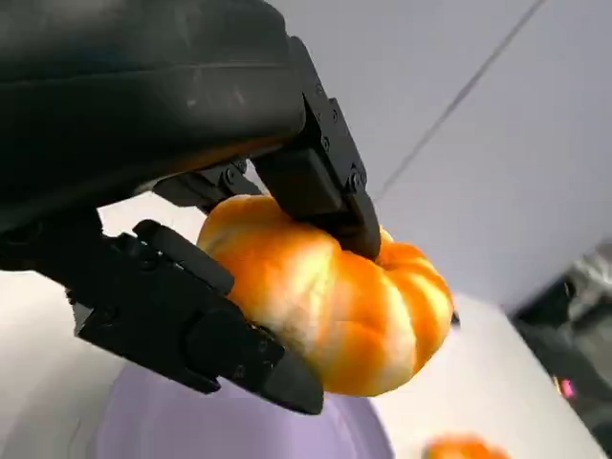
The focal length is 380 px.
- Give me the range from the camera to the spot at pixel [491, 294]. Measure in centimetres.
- 55.2 cm.
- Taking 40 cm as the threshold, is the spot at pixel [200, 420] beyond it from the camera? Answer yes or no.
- no
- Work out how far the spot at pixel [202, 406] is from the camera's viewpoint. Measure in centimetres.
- Depth: 24.5 cm.
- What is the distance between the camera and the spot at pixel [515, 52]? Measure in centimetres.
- Estimated at 37.8 cm.
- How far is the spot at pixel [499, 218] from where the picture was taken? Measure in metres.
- Approximately 0.483 m.
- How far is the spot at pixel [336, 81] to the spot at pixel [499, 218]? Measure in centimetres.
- Around 27.3 cm.
